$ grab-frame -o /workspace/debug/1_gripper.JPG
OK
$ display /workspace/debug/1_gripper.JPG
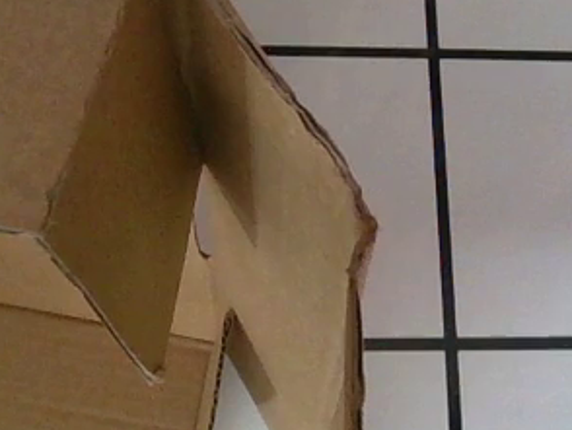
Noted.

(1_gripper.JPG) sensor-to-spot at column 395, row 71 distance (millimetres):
261
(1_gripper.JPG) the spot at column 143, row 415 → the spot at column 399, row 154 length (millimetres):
114
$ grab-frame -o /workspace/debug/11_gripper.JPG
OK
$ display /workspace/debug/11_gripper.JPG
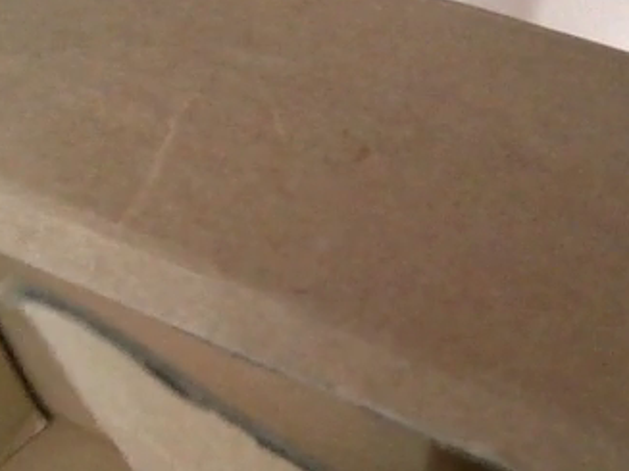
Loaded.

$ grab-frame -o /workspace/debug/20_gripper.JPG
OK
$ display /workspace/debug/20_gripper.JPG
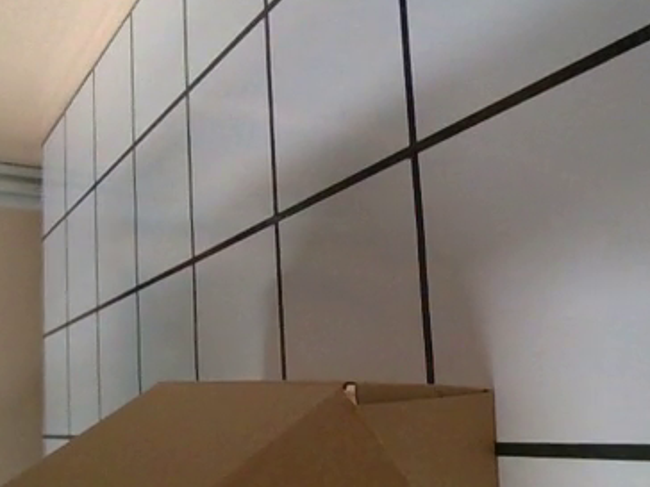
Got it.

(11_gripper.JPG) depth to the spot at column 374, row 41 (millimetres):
81
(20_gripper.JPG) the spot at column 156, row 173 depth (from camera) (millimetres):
469
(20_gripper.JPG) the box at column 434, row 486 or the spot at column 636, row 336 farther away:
box at column 434, row 486
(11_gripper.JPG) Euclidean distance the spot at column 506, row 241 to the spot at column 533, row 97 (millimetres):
20
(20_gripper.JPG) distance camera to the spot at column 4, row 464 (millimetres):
783
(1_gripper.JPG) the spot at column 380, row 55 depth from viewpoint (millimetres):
263
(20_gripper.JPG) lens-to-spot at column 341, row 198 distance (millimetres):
280
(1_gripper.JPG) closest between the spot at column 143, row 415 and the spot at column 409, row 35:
spot at column 143, row 415
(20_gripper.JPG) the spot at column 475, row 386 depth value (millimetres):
208
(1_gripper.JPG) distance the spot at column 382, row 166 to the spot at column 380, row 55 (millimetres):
41
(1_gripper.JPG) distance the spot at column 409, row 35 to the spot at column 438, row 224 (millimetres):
69
